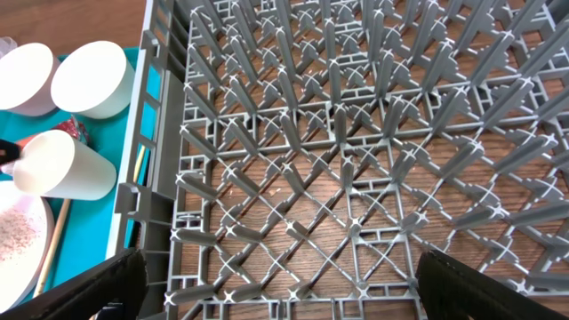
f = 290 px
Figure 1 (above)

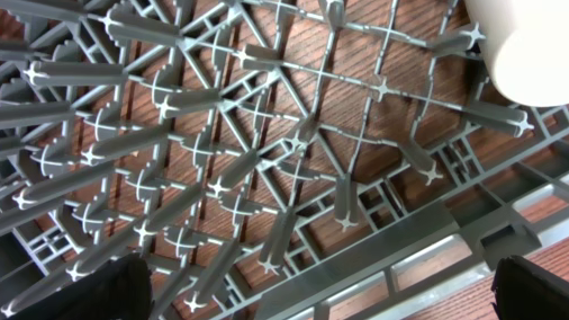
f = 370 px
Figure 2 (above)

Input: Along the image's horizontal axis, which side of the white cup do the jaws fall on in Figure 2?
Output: Left.
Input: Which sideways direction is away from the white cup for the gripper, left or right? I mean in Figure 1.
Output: Right.
